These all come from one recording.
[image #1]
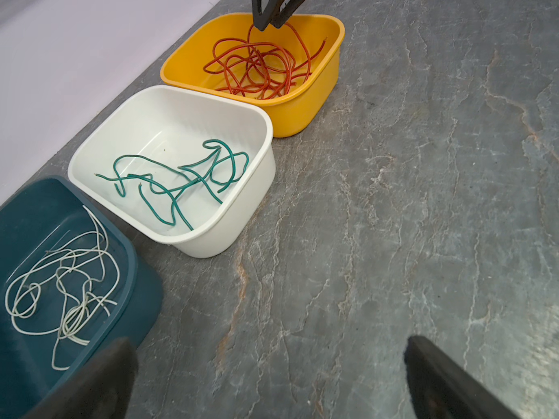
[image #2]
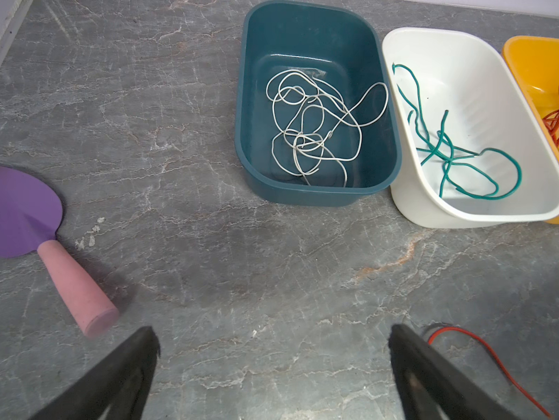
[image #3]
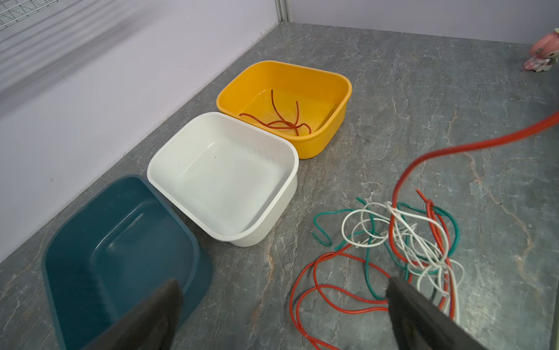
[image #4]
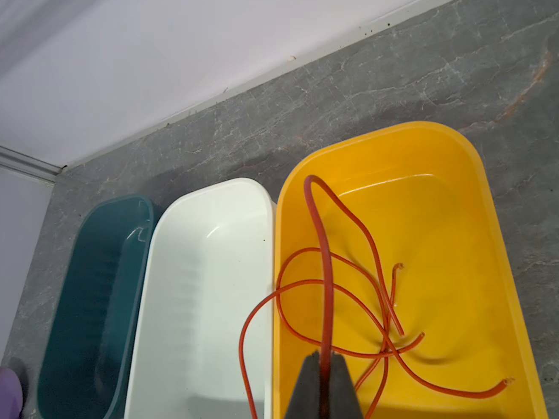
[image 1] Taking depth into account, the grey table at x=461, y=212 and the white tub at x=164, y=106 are 37 centimetres apart.
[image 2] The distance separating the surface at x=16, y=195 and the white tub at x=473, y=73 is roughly 57 centimetres.
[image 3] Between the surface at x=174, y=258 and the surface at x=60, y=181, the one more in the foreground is the surface at x=174, y=258.
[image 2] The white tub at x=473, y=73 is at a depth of 34 centimetres.
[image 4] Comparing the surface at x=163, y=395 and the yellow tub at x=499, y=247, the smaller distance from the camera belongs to the yellow tub at x=499, y=247.
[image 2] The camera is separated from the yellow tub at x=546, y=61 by 36 centimetres.
